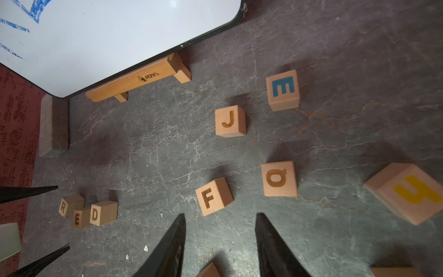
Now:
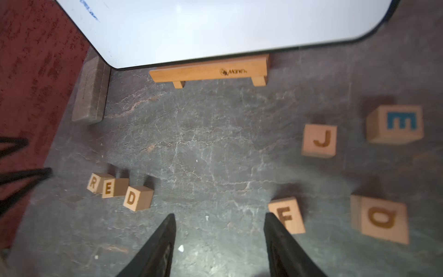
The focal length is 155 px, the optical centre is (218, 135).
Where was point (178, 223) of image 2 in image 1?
[140, 226]
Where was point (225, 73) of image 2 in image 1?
[143, 79]
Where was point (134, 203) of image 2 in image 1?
[98, 218]
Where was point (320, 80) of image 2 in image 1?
[232, 64]
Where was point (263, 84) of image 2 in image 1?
[187, 79]
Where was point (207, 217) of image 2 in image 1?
[161, 214]
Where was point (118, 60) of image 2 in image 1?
[60, 90]
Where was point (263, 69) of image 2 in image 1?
[170, 68]
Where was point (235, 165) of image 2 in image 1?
[177, 161]
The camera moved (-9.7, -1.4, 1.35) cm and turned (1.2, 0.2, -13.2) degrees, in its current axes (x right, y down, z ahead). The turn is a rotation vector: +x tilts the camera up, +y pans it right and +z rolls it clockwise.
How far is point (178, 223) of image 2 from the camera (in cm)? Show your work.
In image 1: (140, 226)
Lens distortion: small, but non-square pixels can throw off triangulation
Depth by eye ≈ 24.1 cm
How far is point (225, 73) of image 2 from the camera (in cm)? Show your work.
In image 1: (143, 79)
Lens distortion: small
Corrected for the turn = (143, 79) rotated by (-1.2, -0.2, 13.2) degrees = (157, 67)
Shift in x = 157 - 225 = -68 px
Pixels from centre = 157 - 218 = -61 px
Depth = (focal length × move right - pixels from centre × move ahead) / shift = (155 × (-9.7) - (-61) × 1.35) / (-68) = (-1503.5 - (-82.35)) / (-68) = -1421.15 / (-68) = 20.9 cm
